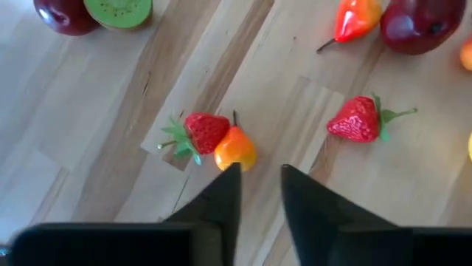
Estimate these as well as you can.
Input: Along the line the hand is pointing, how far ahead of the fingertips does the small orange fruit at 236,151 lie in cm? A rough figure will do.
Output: 5cm
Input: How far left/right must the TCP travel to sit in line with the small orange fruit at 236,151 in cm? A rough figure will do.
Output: left 1cm
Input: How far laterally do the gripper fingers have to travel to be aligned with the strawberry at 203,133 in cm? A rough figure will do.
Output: left 3cm
